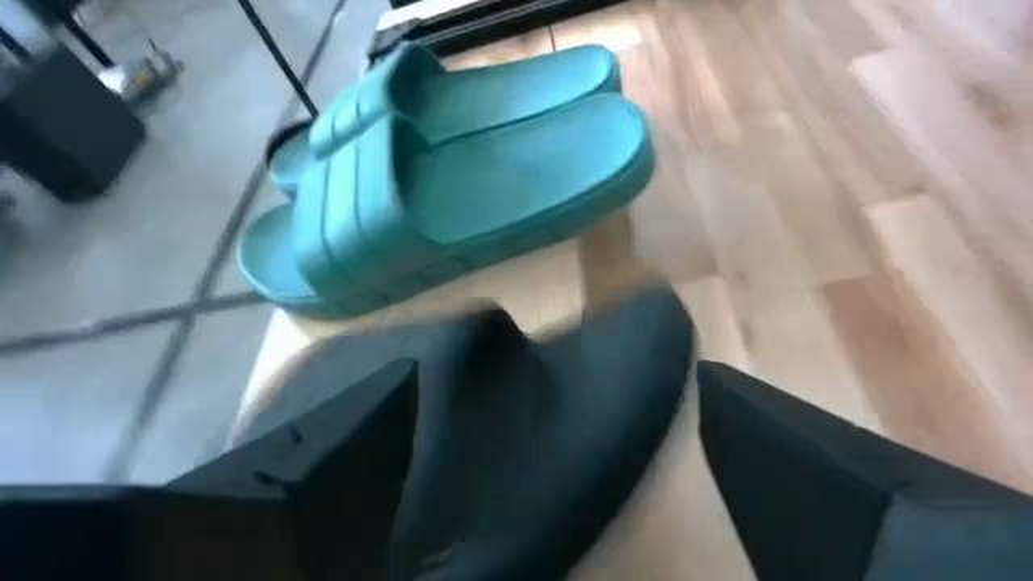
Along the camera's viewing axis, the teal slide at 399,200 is 26.6 centimetres out.
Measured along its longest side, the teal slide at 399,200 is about 25.4 centimetres.
